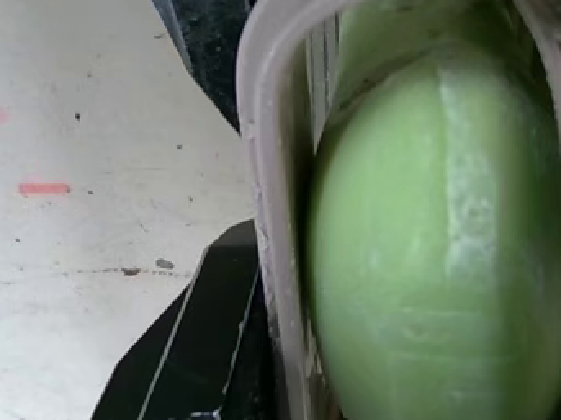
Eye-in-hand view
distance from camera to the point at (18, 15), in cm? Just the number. 12.7
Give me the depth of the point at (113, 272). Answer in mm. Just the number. 147
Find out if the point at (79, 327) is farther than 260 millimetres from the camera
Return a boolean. false
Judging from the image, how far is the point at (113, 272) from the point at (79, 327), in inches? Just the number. 0.7
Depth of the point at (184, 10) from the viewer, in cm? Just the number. 6.5
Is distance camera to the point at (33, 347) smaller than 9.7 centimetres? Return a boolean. false
